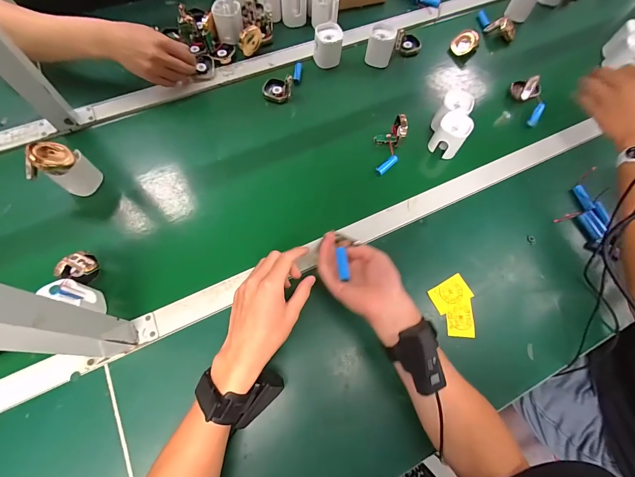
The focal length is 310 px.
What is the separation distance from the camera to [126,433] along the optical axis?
1.331ft

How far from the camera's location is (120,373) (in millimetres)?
429

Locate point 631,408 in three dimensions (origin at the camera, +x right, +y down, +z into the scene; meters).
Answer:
(0.516, 0.278, 0.506)

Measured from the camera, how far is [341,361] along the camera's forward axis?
0.48 m

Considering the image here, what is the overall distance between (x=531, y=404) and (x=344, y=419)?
44.3 cm

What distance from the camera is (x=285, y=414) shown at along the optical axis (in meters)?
0.46

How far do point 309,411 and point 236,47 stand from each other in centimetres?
73.8

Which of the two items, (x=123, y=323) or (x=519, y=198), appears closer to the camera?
(x=123, y=323)

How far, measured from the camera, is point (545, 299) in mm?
500

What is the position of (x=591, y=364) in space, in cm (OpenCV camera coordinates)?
(51.9, 23.8, 58.3)

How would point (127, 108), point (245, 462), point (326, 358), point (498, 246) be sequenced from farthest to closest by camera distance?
point (127, 108), point (498, 246), point (326, 358), point (245, 462)

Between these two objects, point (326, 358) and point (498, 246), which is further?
point (498, 246)

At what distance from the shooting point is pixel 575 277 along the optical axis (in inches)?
19.40

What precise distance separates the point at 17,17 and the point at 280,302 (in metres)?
0.61

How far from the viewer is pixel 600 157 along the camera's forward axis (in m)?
0.58

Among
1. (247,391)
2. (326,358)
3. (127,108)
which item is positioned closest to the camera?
(247,391)

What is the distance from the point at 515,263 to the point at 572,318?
110mm

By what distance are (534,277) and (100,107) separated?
0.86 meters

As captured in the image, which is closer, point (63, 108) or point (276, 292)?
point (276, 292)

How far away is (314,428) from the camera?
17.82 inches

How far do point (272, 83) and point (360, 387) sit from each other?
0.61 metres

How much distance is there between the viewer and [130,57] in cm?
55.2

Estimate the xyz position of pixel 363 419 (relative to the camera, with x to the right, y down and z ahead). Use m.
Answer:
(0.068, 0.266, 0.453)
